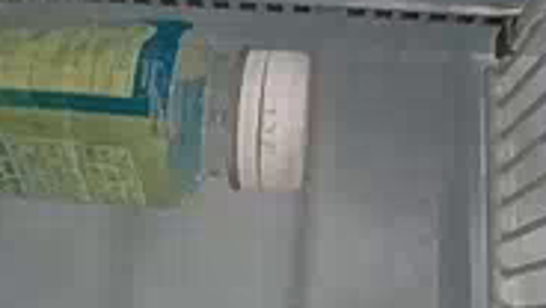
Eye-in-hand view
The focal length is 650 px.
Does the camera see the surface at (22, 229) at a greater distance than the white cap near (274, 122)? yep
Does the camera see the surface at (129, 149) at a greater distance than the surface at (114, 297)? nope
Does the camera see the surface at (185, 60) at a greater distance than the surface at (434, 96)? nope
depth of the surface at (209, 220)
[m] 0.346 meters
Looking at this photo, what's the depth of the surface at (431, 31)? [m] 0.340 meters
